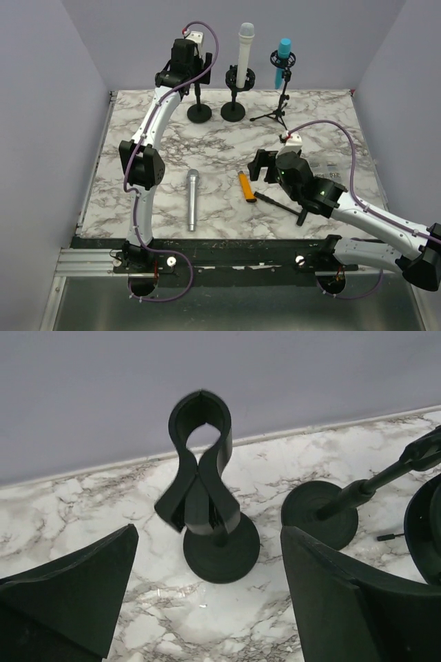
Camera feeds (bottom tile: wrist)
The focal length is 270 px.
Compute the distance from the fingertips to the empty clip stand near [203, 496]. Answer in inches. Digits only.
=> 1.3
